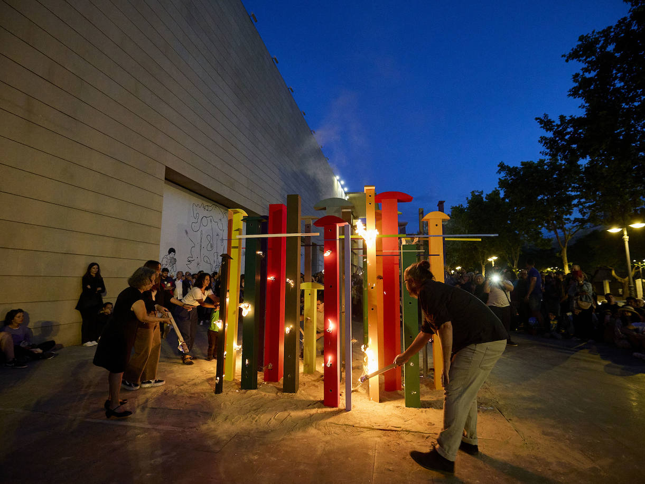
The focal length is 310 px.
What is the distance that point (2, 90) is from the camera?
573 cm

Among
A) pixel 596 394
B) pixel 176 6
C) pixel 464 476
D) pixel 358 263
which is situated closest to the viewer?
pixel 464 476

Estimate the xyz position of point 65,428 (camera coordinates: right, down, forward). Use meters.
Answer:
(-2.64, 1.92, 3.31)

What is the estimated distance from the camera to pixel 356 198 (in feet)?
30.1

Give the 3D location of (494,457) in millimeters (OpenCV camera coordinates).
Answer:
(1537, 1921, 2724)

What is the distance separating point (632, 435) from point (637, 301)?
651 centimetres

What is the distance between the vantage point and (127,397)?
4.22m

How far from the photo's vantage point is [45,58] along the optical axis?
20.8 ft

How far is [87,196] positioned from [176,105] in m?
4.31

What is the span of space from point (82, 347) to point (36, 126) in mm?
4564

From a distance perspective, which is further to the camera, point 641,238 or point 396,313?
point 641,238

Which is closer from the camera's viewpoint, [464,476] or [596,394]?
[464,476]

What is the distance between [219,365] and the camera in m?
4.37

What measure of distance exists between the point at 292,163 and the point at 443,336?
62.4ft

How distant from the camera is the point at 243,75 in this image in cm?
1404

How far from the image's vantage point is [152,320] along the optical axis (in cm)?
399

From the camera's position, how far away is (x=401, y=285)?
4.98 m

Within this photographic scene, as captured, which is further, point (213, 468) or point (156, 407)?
point (156, 407)

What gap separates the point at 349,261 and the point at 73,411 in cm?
369

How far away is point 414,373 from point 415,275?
5.54ft

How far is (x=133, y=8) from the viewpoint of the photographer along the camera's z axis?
8312 mm

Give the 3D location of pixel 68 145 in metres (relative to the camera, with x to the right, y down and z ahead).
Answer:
(-5.32, -2.02, 6.75)

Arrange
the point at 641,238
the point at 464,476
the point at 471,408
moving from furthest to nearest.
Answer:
the point at 641,238 → the point at 471,408 → the point at 464,476
